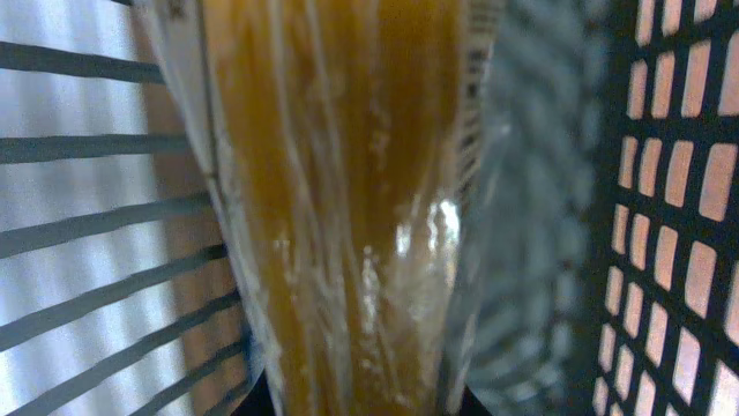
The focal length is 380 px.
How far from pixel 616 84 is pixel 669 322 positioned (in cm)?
13.1

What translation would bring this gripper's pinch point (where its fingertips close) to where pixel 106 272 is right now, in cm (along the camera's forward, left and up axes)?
(9.3, 13.3, 0.2)

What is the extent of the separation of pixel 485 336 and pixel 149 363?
0.22 metres

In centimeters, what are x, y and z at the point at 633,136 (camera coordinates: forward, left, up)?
(19.6, -13.9, 3.8)

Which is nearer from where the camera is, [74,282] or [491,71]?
[74,282]

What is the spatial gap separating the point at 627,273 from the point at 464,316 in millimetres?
111

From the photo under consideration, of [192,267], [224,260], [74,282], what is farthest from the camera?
[224,260]

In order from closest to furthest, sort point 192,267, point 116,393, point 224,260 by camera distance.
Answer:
point 116,393 → point 192,267 → point 224,260

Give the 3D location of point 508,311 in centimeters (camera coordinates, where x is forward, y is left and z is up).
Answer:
(26.4, -9.7, -7.2)

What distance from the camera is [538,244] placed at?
0.814 feet

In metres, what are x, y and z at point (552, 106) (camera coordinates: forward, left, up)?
(0.228, -0.111, 0.062)

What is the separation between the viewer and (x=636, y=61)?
19.6 cm

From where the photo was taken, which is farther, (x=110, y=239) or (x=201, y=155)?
(x=201, y=155)

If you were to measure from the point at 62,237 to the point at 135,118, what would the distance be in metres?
0.07

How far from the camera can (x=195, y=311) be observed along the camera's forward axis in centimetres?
23.9

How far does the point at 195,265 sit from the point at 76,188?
82 millimetres

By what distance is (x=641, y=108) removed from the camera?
189mm

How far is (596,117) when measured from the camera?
22.2cm

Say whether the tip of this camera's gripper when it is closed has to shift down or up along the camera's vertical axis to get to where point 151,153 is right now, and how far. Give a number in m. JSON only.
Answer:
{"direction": "up", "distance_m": 0.065}

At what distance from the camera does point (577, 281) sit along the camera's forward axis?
9.63 inches

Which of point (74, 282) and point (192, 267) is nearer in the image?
point (74, 282)

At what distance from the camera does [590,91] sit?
220mm

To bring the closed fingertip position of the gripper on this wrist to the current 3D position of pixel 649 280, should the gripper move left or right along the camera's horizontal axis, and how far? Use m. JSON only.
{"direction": "right", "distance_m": 0.137}

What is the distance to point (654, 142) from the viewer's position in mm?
178

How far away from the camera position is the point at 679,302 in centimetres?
15.7

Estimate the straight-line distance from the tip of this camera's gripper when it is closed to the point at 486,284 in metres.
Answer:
0.19

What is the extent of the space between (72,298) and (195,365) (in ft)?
0.31
